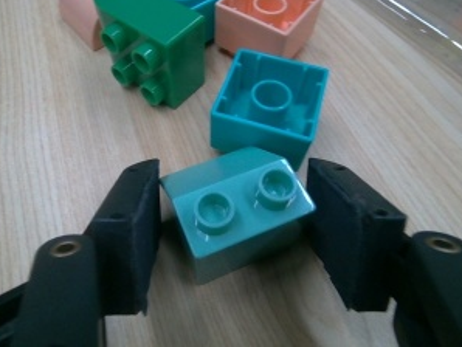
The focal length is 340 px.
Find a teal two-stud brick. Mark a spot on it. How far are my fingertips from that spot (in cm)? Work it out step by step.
Where the fingertips would meet: pixel (232, 180), depth: about 11.2 cm
Teal two-stud brick: pixel (239, 197), depth: about 7.9 cm
Forward = object depth - fingertip depth = 7.9 - 11.2 = -3.3 cm
Right of the fingertips: about -0.1 cm
Down from the fingertips: about 0.2 cm
Distance = sqrt(forward^2 + right^2 + down^2) = sqrt((-3.3)^2 + (-0.1)^2 + 0.2^2) = 3.3 cm
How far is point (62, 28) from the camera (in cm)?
15.9
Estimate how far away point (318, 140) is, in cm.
12.6
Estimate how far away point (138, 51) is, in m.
0.11
